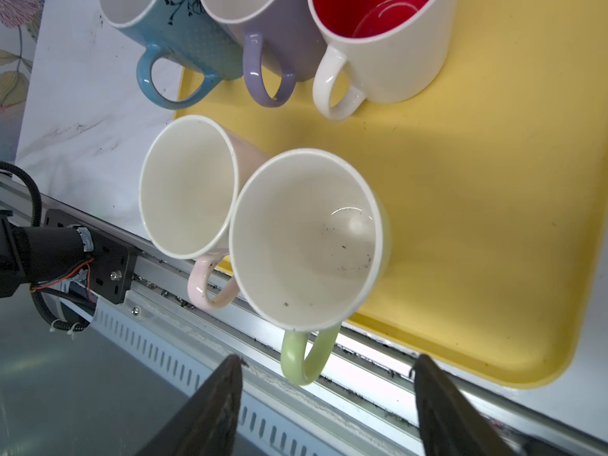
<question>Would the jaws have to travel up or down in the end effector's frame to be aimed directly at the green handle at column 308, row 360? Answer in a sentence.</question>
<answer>You'd move down.</answer>
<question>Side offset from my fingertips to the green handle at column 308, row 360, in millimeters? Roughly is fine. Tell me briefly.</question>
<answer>Looks like 8 millimetres to the left.</answer>
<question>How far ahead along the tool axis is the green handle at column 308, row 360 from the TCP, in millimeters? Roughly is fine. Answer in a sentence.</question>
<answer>It's 36 millimetres.</answer>
